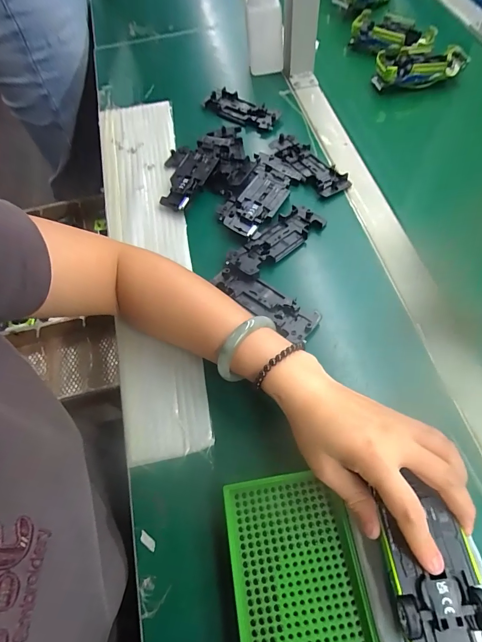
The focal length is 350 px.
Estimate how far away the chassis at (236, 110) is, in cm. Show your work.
Edge pixels: (209, 96), (275, 127)
Physical size ≈ 10.7 cm
Size in the image = sqrt((275 - 209)^2 + (127 - 96)^2) = 73 px
Depth = focal length * physical size / size in the image = 350 * 10.7 / 73 = 51.3 cm
